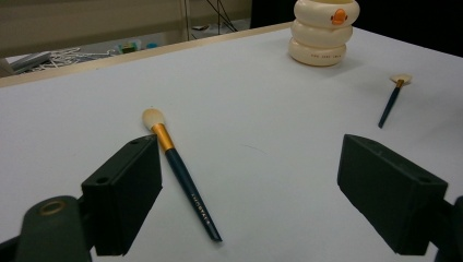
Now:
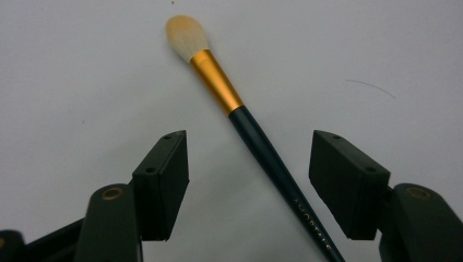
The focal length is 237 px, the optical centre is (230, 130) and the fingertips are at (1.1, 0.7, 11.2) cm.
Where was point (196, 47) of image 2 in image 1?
[156, 121]
